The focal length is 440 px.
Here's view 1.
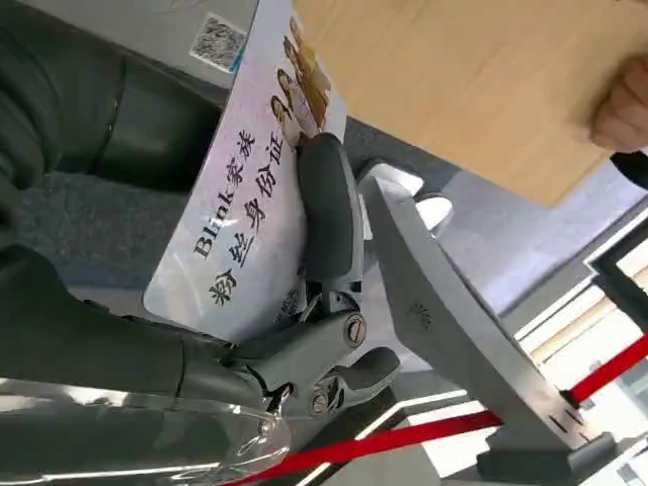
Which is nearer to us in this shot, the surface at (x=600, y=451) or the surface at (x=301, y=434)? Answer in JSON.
{"estimate": "surface at (x=600, y=451)"}
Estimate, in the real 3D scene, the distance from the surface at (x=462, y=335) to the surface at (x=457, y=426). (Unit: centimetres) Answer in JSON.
{"estimate_cm": 25.0}
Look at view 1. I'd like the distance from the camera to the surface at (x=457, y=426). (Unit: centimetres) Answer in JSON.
{"estimate_cm": 103.3}
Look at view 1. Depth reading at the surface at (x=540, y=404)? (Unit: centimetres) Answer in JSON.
{"estimate_cm": 107.8}
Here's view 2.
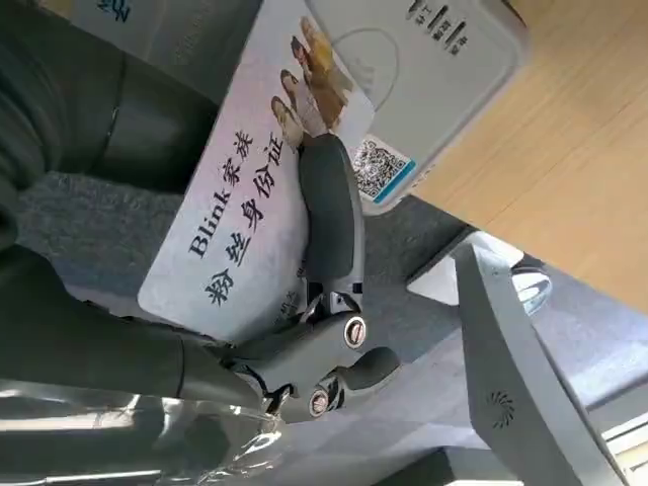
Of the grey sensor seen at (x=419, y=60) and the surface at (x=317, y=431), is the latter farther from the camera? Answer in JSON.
{"estimate": true}
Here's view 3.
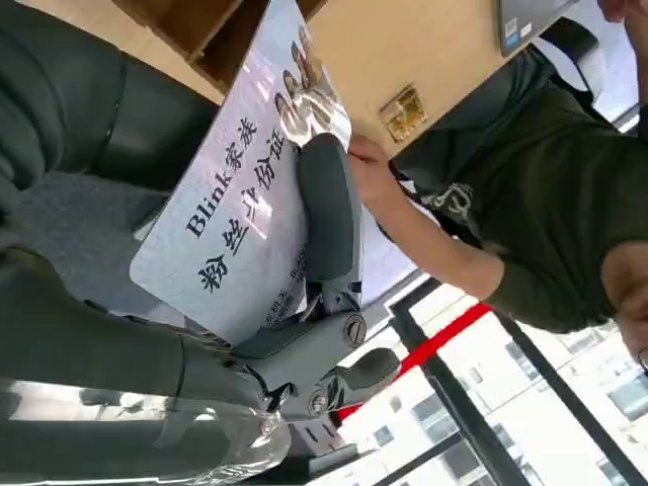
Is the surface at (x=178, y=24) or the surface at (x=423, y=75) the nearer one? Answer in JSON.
{"estimate": "surface at (x=178, y=24)"}
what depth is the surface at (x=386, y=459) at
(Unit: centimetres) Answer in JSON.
{"estimate_cm": 337.3}
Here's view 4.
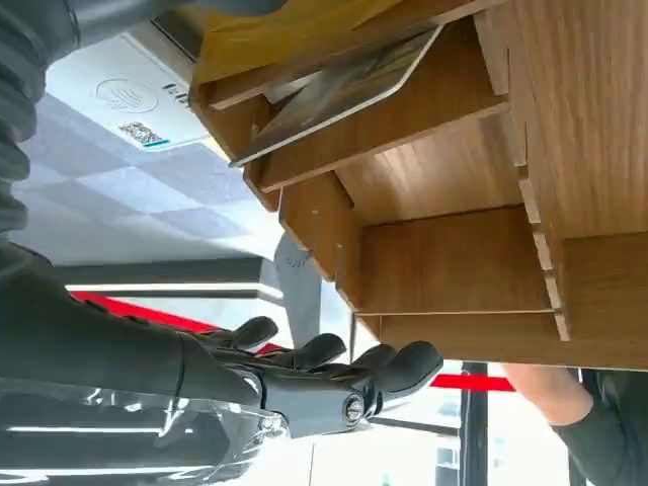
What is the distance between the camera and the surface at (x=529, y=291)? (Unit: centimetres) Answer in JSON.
{"estimate_cm": 19.1}
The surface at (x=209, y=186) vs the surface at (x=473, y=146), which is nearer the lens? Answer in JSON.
{"estimate": "surface at (x=473, y=146)"}
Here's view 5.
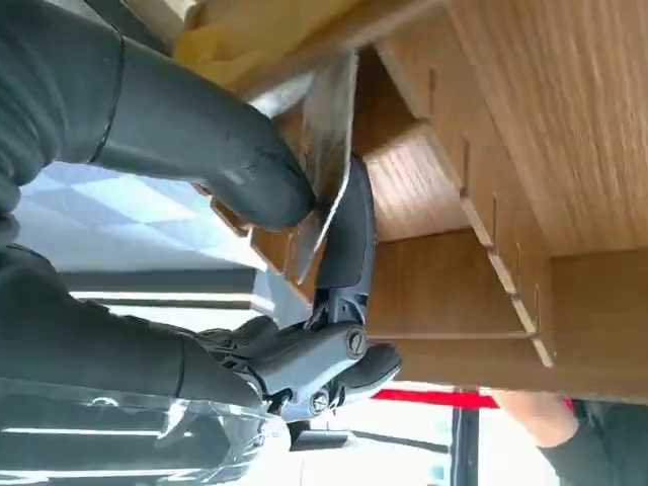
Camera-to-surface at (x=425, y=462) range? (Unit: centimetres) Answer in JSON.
{"estimate_cm": 328.1}
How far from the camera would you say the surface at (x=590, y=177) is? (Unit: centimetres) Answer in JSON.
{"estimate_cm": 17.6}
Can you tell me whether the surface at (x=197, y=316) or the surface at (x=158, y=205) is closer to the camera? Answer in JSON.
{"estimate": "surface at (x=158, y=205)"}
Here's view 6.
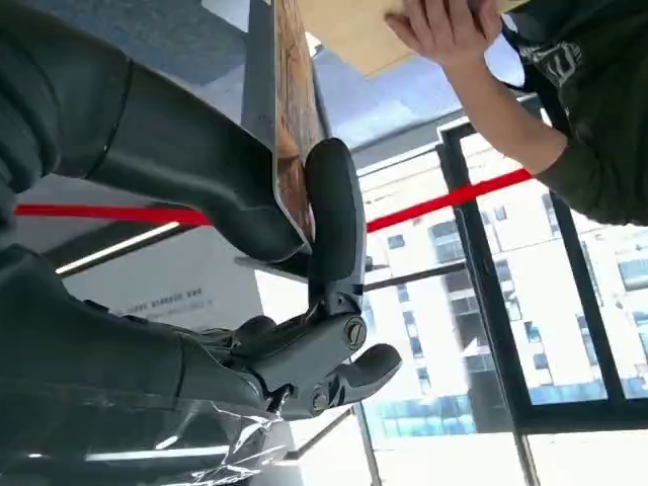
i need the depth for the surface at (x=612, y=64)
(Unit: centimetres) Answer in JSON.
{"estimate_cm": 79.8}
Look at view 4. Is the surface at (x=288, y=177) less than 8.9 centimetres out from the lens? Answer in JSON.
{"estimate": false}
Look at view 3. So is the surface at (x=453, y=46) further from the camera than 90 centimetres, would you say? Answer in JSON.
{"estimate": false}
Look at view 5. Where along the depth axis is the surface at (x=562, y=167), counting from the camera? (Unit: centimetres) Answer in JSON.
{"estimate_cm": 17.6}
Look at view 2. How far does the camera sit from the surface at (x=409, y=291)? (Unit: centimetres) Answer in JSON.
{"estimate_cm": 162.0}
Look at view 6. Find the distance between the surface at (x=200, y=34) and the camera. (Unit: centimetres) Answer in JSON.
{"estimate_cm": 172.3}
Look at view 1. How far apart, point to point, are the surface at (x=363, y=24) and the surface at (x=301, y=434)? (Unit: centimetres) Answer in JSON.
{"estimate_cm": 362.5}
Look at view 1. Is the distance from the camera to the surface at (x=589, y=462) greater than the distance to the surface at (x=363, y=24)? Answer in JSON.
{"estimate": true}
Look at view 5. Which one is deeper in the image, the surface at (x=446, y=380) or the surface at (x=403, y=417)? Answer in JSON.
{"estimate": "surface at (x=403, y=417)"}
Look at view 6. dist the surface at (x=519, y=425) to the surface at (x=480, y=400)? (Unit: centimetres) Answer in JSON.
{"estimate_cm": 34.9}
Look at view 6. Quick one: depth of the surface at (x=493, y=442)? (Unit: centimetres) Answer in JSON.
{"estimate_cm": 330.9}
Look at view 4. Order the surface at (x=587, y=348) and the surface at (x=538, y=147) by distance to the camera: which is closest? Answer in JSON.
{"estimate": "surface at (x=538, y=147)"}
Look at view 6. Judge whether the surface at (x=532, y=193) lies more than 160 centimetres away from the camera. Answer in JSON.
{"estimate": true}
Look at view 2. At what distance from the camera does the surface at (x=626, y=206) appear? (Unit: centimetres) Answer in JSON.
{"estimate_cm": 25.4}
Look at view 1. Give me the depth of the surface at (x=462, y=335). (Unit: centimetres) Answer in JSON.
{"estimate_cm": 119.1}
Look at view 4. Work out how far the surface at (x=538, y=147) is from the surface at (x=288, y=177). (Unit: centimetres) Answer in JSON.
{"estimate_cm": 9.4}
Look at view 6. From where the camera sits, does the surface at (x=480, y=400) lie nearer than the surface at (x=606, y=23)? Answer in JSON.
{"estimate": false}
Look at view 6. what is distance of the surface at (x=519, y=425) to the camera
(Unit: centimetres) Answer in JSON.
{"estimate_cm": 307.2}
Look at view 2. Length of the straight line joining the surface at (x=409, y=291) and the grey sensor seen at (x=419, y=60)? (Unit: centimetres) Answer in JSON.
{"estimate_cm": 153.0}
